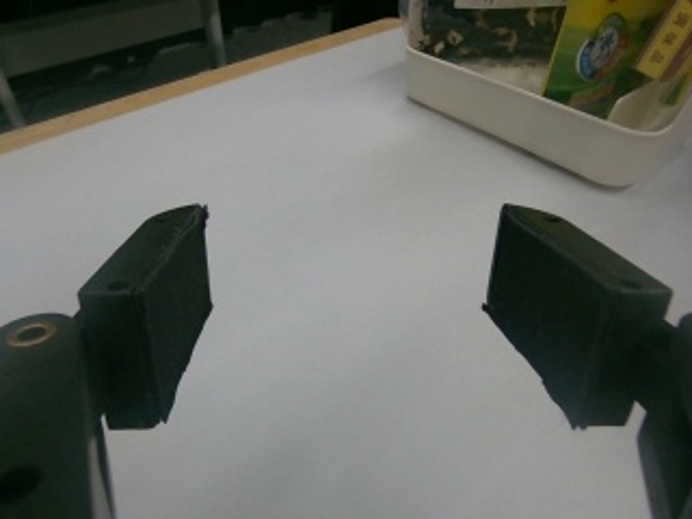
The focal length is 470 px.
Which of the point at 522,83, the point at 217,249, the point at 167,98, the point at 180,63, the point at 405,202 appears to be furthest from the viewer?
the point at 180,63

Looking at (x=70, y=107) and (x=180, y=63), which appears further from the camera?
(x=180, y=63)

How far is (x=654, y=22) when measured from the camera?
0.325m

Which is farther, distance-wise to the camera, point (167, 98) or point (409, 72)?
point (167, 98)

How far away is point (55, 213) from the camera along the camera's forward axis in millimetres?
309

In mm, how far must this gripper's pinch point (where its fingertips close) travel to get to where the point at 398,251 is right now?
195

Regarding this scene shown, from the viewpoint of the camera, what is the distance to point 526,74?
1.363 feet

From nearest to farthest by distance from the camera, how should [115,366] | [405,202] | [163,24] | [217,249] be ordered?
[115,366], [217,249], [405,202], [163,24]

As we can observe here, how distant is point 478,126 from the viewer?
0.405 meters

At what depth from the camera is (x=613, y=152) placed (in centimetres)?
33.3

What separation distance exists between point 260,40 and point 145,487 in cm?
251.9

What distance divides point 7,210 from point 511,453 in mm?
343

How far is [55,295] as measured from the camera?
258 mm

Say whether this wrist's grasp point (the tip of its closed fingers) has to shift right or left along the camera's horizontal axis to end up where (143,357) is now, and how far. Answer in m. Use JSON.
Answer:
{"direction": "left", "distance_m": 0.032}

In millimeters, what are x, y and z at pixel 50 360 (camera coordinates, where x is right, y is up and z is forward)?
(-42, -14, 63)

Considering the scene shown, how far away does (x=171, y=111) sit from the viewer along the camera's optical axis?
419 mm

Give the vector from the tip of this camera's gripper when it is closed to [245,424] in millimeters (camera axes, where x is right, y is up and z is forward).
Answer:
(-44, -80, 103)

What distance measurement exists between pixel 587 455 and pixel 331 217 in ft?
0.645

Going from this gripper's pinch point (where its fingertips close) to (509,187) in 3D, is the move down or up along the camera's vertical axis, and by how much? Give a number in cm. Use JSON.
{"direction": "up", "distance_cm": 4.9}

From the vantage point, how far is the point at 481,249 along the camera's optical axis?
305mm

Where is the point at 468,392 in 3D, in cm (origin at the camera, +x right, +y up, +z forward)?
(5.9, -6.4, 23.0)

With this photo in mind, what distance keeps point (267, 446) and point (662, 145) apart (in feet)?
1.071

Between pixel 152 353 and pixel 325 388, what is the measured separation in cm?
16.0

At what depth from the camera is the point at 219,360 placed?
0.235 meters

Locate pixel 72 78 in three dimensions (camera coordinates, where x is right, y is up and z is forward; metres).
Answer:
(-1.154, 0.762, 1.905)

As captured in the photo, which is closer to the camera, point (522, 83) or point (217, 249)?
point (217, 249)

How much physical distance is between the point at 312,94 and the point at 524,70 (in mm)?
192
